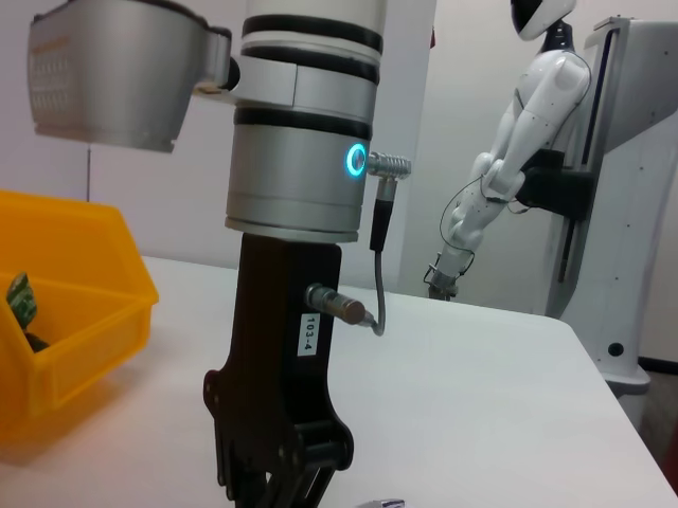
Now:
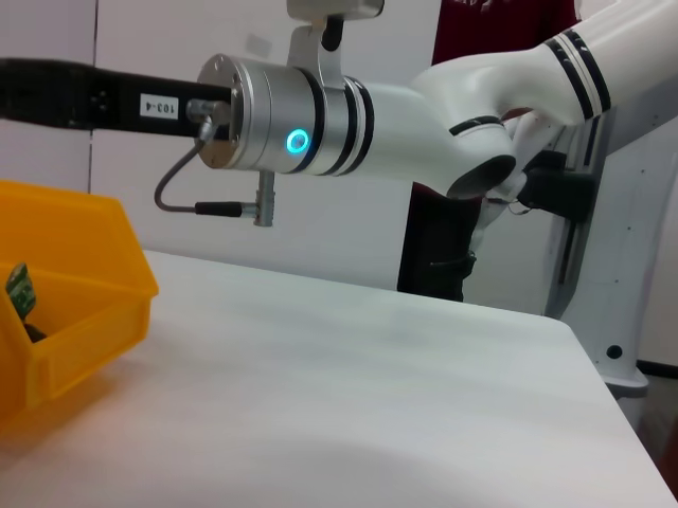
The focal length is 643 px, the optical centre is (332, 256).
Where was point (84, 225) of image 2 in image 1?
[83, 234]
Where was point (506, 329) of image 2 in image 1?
[507, 330]
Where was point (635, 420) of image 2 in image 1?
[637, 419]
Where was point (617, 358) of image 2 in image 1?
[618, 355]
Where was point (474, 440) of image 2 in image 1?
[476, 443]
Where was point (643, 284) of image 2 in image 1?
[643, 281]
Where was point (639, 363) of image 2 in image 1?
[640, 360]
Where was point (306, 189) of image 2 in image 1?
hidden
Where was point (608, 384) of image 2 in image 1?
[609, 382]
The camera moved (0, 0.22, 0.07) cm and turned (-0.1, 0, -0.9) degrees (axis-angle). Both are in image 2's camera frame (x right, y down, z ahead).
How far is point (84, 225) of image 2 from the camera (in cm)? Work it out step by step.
Same point in image 1: (83, 234)
Lens distortion: small
Without the rotation = (83, 234) rotated by (0.1, 0, 0.9) degrees = (83, 229)
Disparity in y = 229 - 225 = 4 px, too small to triangulate
Depth ~ 45.9 cm
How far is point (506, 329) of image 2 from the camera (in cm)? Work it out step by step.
Same point in image 1: (507, 330)
Lens distortion: small
Without the rotation = (507, 330) rotated by (0.1, 0, 0.9) degrees = (506, 332)
Disparity in y = 332 - 329 = 3 px, too small to triangulate
Depth ~ 67.9 cm
